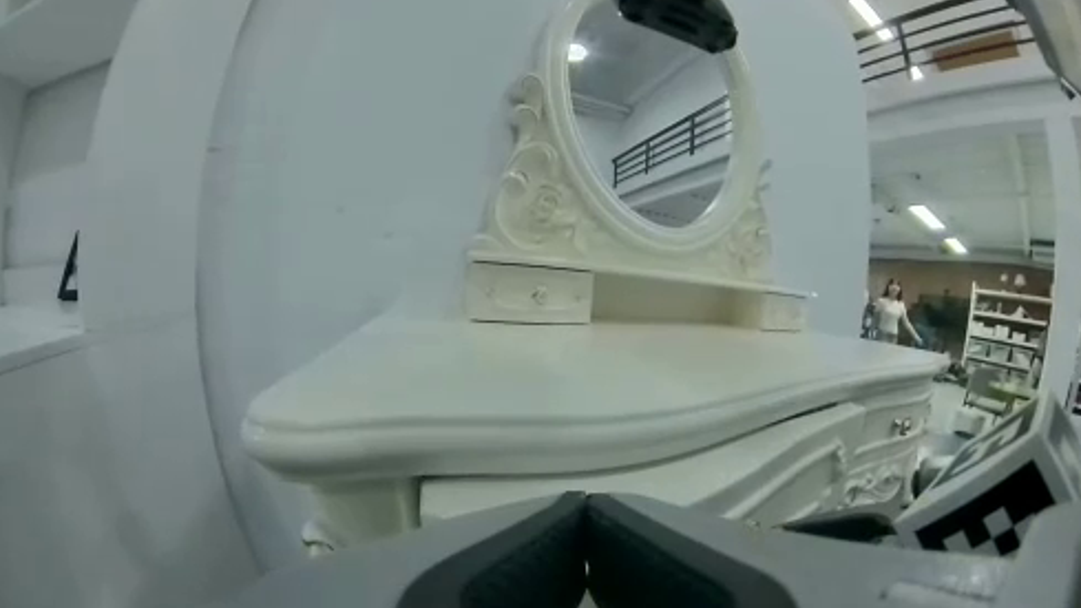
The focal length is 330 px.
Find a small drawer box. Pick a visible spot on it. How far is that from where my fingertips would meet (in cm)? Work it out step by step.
Where the fingertips would meet: pixel (601, 489), depth ~ 11.0 cm
Small drawer box: pixel (529, 290), depth ~ 43.0 cm
Ahead = object depth - fingertip depth = 43.0 - 11.0 = 32.0 cm
Right of the fingertips ~ -7.2 cm
Down from the fingertips ~ -11.3 cm
Straight-line distance = sqrt(ahead**2 + right**2 + down**2) = sqrt(32.0**2 + (-7.2)**2 + (-11.3)**2) = 34.7 cm
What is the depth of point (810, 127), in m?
0.788
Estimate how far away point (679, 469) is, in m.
0.171
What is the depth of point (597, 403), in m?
0.172
